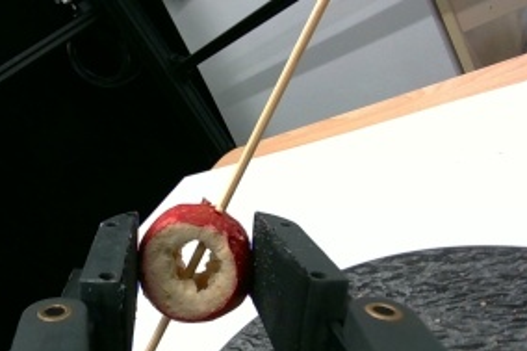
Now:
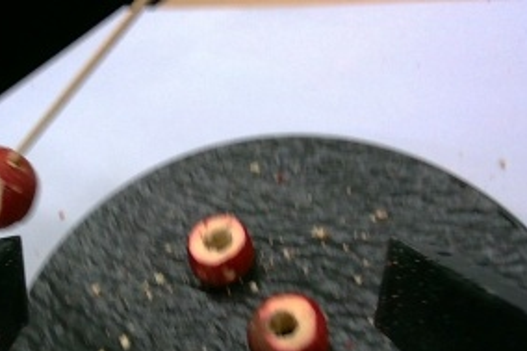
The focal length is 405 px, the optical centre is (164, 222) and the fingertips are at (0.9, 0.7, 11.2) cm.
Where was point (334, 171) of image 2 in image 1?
[456, 286]
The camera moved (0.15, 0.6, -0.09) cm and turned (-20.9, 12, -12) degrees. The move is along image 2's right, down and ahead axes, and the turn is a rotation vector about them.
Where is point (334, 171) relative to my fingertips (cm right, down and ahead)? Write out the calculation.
In image 1: (456, 286)
Lens distortion: small
With the camera's turn undone = (456, 286) rotated by (20.9, -12, 12) degrees = (338, 183)
Parallax in y = 183 - 171 = 12 px
Pixels from centre = 183 - 222 = -39 px
Depth = (focal length * move down - pixels from centre * move ahead) / parallax = (405 * 0.6 - (-39) * (-0.09)) / 12 = (243 - 3.51) / 12 = 239.49 / 12 = 20.0 cm
Right of the camera = (x - centre x) * depth / focal length = (334 - 164) * 20.0 / 405 = 8.4 cm
Down from the camera = (y - centre y) * depth / focal length = (171 - 222) * 20.0 / 405 = -2.5 cm
Offset = (right, down, depth) - fingertips = (8.4, -2.5, 20.0) - (0.9, 0.7, 11.2) = (7.5, -3.2, 8.8) cm
Would the fingertips close on that exact spot? no
